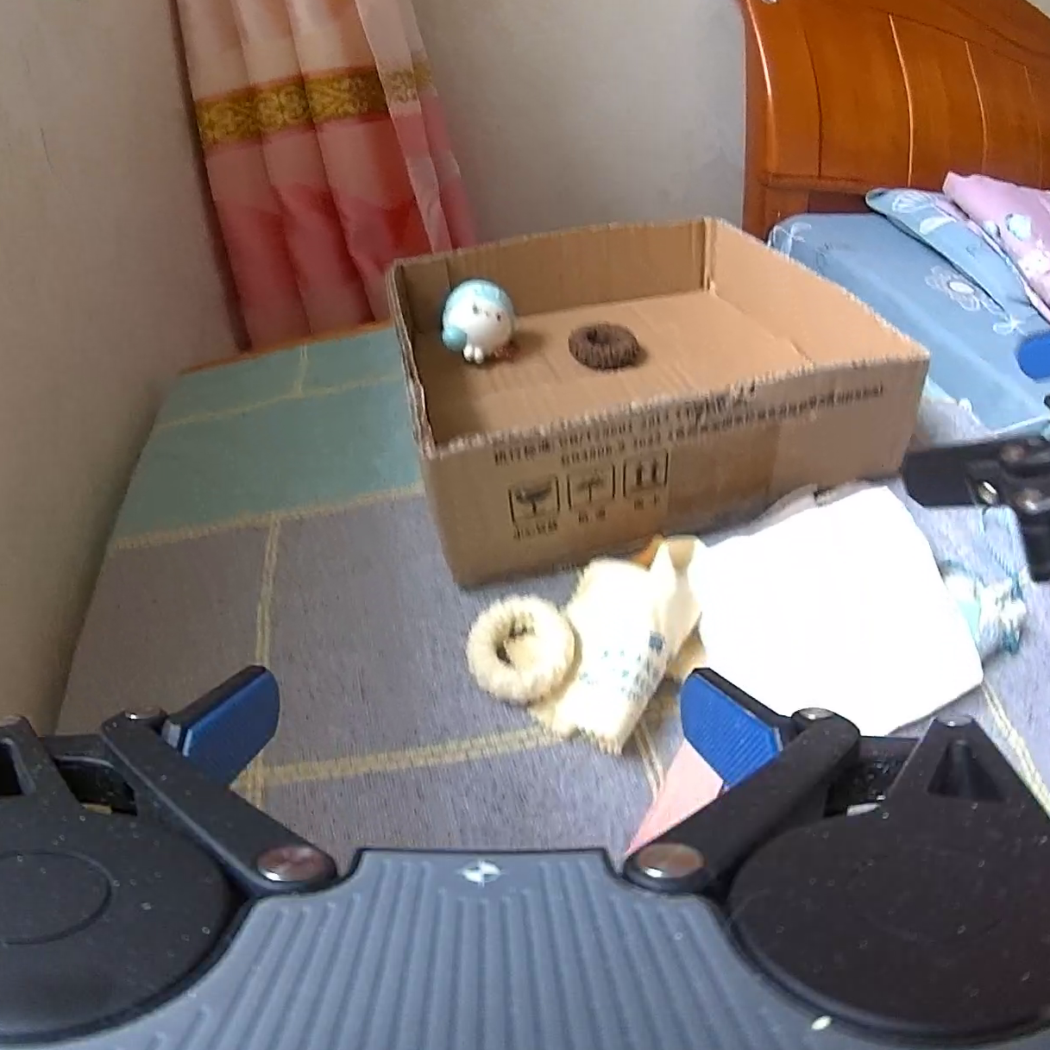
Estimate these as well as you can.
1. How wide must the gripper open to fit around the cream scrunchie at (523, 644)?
Something like 44mm.
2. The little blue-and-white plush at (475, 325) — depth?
About 384mm.
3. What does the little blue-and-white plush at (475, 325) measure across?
I'd say 48mm.
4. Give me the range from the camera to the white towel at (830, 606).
The white towel at (830, 606) sits about 220mm away.
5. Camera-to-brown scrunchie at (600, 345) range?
It's roughly 384mm from the lens.
